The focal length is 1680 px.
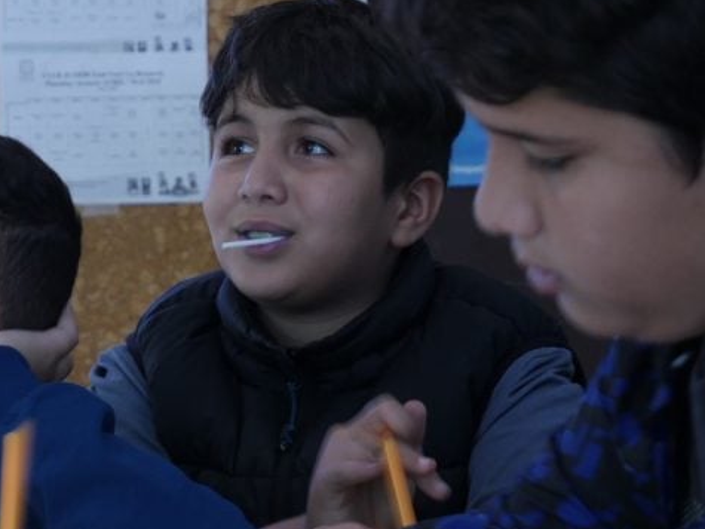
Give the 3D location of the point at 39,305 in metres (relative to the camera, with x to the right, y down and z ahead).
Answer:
(-0.28, 0.04, 1.51)

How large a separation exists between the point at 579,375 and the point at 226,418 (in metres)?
0.35

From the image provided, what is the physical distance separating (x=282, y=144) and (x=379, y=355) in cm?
24

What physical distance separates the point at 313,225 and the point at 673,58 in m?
0.94

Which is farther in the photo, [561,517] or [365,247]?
[365,247]

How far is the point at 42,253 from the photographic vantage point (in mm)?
1526

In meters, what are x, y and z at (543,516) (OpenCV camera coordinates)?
(0.11, 0.14, 0.94)

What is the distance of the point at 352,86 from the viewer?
1.66m

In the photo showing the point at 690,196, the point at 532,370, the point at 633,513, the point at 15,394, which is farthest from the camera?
the point at 532,370

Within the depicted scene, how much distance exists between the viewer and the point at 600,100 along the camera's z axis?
0.75 meters

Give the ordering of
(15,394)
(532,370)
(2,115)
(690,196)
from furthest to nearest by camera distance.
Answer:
(2,115) → (532,370) → (15,394) → (690,196)

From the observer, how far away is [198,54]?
9.47ft

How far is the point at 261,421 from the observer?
5.21 feet

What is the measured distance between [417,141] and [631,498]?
86 centimetres

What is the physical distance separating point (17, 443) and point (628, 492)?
0.33 meters

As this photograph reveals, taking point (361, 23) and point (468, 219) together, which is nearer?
point (361, 23)

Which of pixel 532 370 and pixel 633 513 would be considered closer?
pixel 633 513

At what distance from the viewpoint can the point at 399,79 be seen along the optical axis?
1698 millimetres

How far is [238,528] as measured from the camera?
1173 millimetres

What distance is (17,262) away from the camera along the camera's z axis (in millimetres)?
1494

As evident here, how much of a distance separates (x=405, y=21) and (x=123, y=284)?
82.8 inches

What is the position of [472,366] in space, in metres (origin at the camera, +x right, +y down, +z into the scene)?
(0.11, 0.10, 1.59)

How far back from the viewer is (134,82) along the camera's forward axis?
287 cm
